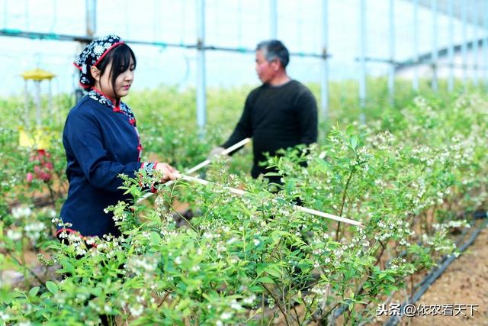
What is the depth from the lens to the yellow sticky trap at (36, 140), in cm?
414.5
